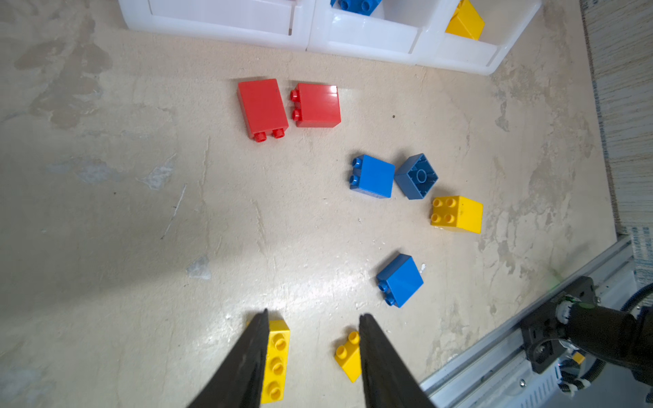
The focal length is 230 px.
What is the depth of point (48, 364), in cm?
14.0
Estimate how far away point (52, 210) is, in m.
0.14
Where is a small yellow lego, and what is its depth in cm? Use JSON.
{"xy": [456, 211], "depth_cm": 23.9}
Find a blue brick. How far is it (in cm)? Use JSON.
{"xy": [400, 278], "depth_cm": 22.5}
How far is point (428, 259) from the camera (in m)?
0.26
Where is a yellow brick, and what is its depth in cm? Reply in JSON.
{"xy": [280, 332], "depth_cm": 17.4}
